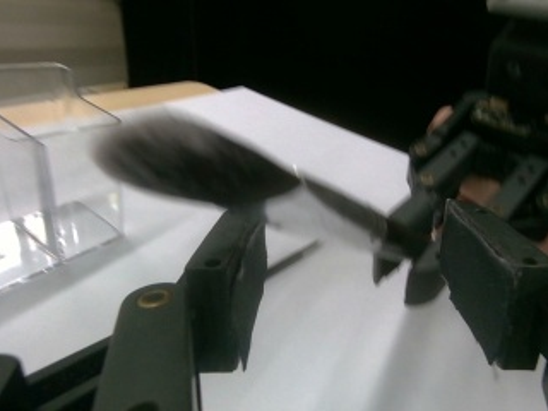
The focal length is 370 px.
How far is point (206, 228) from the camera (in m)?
0.29
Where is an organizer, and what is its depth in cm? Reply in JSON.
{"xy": [36, 199], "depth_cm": 19.2}
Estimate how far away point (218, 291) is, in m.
0.07
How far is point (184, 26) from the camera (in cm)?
128.2
